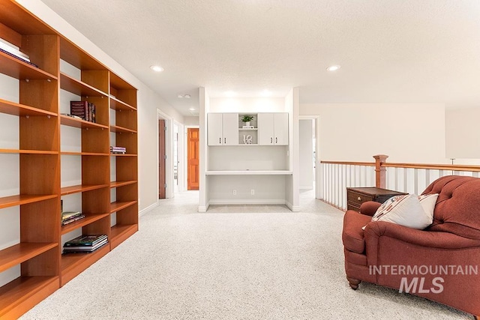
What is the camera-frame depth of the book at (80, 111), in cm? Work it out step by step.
Opposite edges: (85, 100), (85, 120)
True size across the line of sight ≈ 20.5 cm
Size in pixels = 120 − 100 = 20 px
Focal length ≈ 220 px
Distance from the camera = focal length × true size / size in pixels = 220 × 20.5 / 20 = 225.5 cm
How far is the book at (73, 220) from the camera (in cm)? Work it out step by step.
Opposite edges: (61, 223), (84, 215)
True size across the line of sight ≈ 23.8 cm
Size in pixels = √((84 − 61)² + (223 − 215)²) = 24 px
Distance from the camera = focal length × true size / size in pixels = 220 × 23.8 / 24 = 218.2 cm
